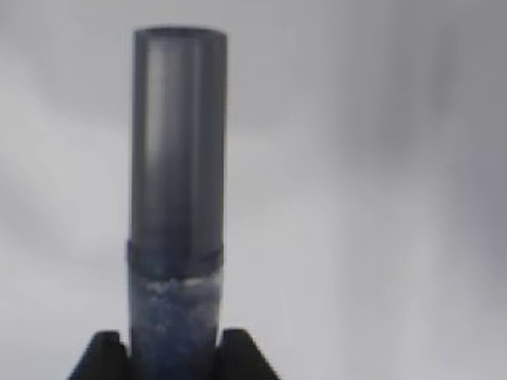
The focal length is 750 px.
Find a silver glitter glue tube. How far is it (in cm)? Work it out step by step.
Pixel: (175, 250)
Edge pixels: (131, 308), (218, 309)
Apparent size = sqrt((218 - 131)**2 + (309 - 308)**2) = 87 px
Real size ~ 1.2 cm
Depth = focal length * real size / apparent size = 750 * 1.2 / 87 = 10.3 cm
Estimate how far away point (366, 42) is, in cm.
19.1
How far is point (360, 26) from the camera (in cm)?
19.1
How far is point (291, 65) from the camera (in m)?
0.196
